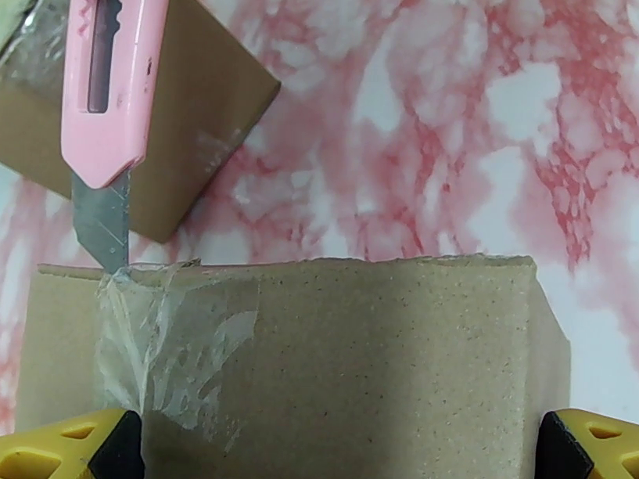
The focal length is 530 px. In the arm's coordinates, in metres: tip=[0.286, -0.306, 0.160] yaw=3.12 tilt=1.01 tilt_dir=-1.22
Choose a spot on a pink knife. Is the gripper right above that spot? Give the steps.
Pink knife: at (113, 77)
Going straight down, the gripper lands at: (310, 427)
Gap right in the image ≈ -0.030 m
Gap up in the image ≈ 0.068 m
Image right, in the arm's axes = (cos(yaw), sin(yaw)) = (cos(3.12), sin(3.12)) = (-1.000, 0.022)
Image up, in the arm's axes = (-sin(yaw), cos(yaw)) = (-0.022, -1.000)
Move = gap right · image right + gap up · image up = -0.030 · (-1.000, 0.022) + 0.068 · (-0.022, -1.000) = (0.029, -0.069) m
Target = tip + move = (0.286, -0.306) + (0.029, -0.069) = (0.315, -0.375) m
Length of the move = √(0.029² + (-0.069)²) = 0.075 m
Lined up (within 0.02 m)? 0.075 ≥ 0.02, so no
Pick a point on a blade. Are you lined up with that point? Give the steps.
Blade: at (104, 227)
Going straight down, the gripper lands at: (310, 427)
Gap right in the image ≈ -0.046 m
Gap up in the image ≈ 0.043 m
Image right, in the arm's axes = (cos(yaw), sin(yaw)) = (cos(3.12), sin(3.12)) = (-1.000, 0.022)
Image up, in the arm's axes = (-sin(yaw), cos(yaw)) = (-0.022, -1.000)
Move = gap right · image right + gap up · image up = -0.046 · (-1.000, 0.022) + 0.043 · (-0.022, -1.000) = (0.045, -0.044) m
Target = tip + move = (0.286, -0.306) + (0.045, -0.044) = (0.331, -0.350) m
Length of the move = √(0.045² + (-0.044)²) = 0.063 m
Lined up (within 0.02 m)? 0.063 ≥ 0.02, so no
